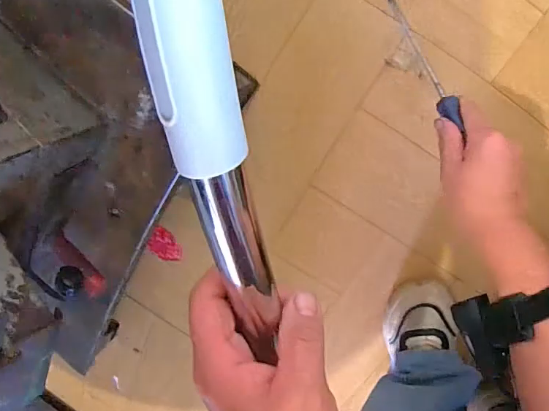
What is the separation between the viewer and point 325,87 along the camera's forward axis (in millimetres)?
545

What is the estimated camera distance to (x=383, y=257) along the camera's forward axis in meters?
0.593

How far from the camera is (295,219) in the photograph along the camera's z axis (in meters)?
0.614

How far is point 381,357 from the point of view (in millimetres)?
638

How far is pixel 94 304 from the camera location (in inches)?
24.39

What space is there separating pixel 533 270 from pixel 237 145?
243 millimetres

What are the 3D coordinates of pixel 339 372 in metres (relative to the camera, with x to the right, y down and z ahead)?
(0.096, 0.264, 0.670)

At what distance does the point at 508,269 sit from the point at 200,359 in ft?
0.757

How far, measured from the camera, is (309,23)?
0.525 m

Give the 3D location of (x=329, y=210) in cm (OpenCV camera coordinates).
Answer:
(7.3, 0.7, 59.5)

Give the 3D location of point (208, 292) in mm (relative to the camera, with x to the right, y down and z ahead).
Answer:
(-32, 40, 212)

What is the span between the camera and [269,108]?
0.575 meters

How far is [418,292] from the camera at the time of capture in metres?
0.558

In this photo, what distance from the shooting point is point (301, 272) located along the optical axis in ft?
2.110
